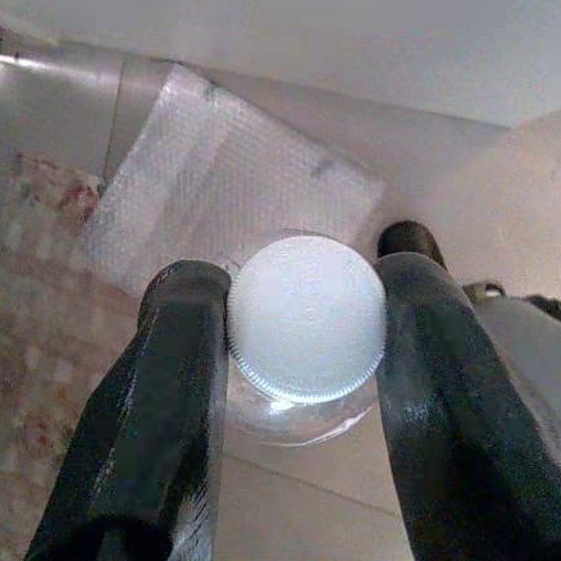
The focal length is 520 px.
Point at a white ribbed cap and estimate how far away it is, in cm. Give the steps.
Location: (306, 299)
Edge pixels: (306, 236), (306, 402)
Size in the image = 402 - 236 = 166 px
True size ≈ 3.0 cm
Depth = focal length * true size / size in the image = 520 * 3.0 / 166 = 9.4 cm
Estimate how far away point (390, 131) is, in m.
0.608
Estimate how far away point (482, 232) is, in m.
0.611
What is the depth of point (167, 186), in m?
0.671
